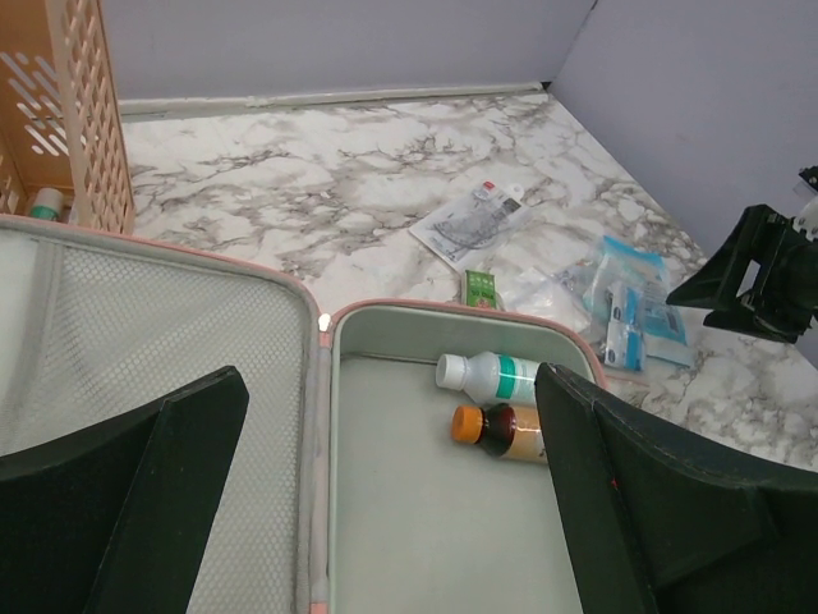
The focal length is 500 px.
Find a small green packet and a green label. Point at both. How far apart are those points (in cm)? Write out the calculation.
Small green packet: at (481, 288), depth: about 51.4 cm
Green label: at (496, 376), depth: about 42.0 cm
Offset in the image plane: about 7.8 cm
Depth offset = 51.4 - 42.0 = 9.4 cm
Straight-line distance = sqrt(offset in the image plane^2 + depth offset^2) = sqrt(7.8^2 + 9.4^2) = 12.2 cm
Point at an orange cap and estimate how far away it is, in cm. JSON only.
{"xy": [467, 424], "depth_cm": 39.7}
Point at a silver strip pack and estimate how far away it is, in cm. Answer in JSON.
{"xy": [473, 228], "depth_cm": 59.3}
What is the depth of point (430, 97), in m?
0.735
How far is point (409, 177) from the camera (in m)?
0.614
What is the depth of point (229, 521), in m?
0.264
